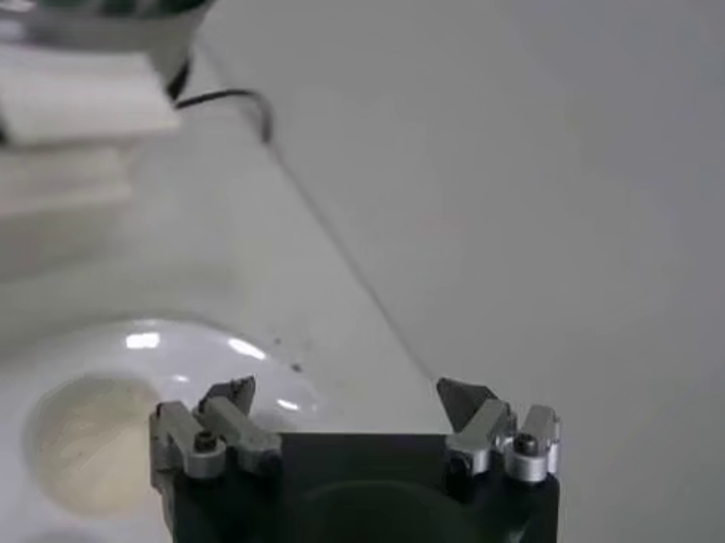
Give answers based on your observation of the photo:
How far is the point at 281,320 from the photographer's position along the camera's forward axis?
1.402ft

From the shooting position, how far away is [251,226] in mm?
456

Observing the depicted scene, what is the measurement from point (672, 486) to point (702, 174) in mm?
253

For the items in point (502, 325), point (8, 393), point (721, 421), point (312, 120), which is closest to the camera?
point (8, 393)

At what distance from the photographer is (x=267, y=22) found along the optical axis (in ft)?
1.858

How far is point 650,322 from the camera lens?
401 millimetres

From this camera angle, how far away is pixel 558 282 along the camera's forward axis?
1.430 ft

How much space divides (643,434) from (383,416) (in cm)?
21.8

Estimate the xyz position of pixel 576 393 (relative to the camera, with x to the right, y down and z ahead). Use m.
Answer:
(0.192, 0.110, 0.449)

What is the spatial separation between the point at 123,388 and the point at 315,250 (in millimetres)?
234

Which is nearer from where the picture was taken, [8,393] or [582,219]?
[8,393]

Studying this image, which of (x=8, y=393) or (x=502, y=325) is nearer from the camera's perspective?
(x=8, y=393)

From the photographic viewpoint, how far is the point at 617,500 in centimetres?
44.9

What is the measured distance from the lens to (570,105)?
0.409 meters

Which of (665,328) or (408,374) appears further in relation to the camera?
(408,374)

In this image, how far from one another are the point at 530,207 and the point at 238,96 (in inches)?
13.08

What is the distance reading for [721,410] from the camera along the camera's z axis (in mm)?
384

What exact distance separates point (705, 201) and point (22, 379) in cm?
47.3

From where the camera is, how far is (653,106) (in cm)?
37.5

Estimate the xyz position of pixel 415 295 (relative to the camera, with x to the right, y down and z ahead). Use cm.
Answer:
(5.6, 2.6, 52.3)

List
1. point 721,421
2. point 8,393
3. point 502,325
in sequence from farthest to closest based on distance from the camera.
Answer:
point 502,325 → point 721,421 → point 8,393

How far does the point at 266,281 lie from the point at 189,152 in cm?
14.6

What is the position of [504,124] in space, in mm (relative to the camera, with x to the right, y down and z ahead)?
(124, -129, 436)
